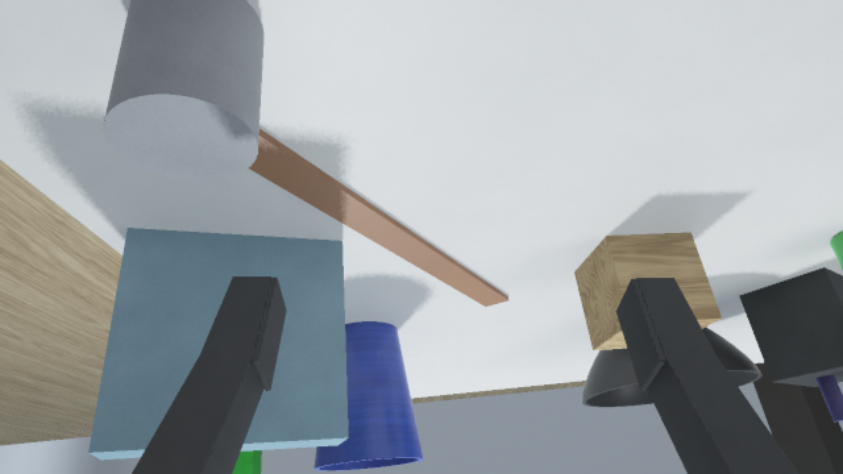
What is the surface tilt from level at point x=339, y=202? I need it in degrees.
0
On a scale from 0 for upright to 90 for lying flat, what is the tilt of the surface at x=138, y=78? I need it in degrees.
0
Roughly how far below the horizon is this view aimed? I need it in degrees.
27
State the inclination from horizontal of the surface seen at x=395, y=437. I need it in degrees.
83
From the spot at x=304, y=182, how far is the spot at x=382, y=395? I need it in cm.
18.5
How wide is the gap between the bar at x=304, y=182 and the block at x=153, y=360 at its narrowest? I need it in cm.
1.4
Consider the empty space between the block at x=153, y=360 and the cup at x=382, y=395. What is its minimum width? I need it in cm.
9.1
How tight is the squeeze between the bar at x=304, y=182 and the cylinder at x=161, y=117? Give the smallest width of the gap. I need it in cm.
1.0
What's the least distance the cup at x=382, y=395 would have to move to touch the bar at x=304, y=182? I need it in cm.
6.8
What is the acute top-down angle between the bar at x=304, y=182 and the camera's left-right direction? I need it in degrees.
59
